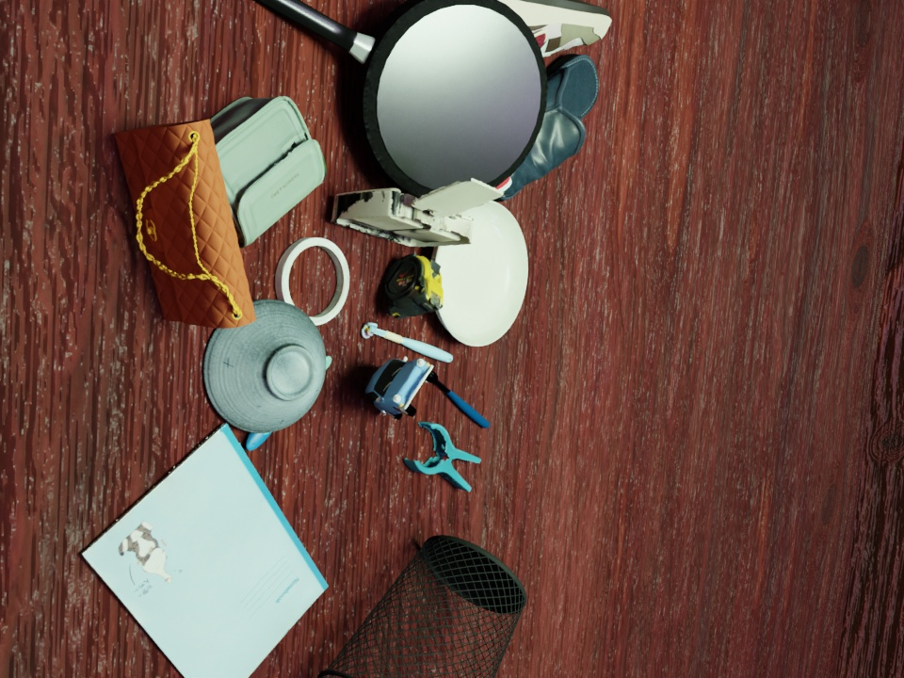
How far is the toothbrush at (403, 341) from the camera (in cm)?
103.3
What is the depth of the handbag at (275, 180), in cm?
81.8
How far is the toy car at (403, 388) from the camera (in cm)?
94.8
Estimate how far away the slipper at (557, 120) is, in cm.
113.1
